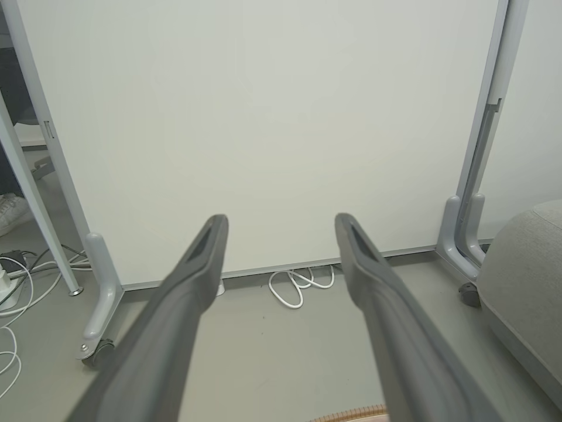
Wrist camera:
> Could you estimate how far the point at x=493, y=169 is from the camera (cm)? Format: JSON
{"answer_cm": 76.0}
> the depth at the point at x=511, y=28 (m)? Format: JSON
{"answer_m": 0.597}
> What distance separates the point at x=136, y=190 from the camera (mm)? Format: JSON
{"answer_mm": 663}
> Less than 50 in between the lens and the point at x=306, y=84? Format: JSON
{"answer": true}
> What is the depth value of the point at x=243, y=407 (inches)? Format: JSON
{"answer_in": 22.0}
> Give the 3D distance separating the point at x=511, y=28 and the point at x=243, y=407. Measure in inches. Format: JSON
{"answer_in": 39.1}
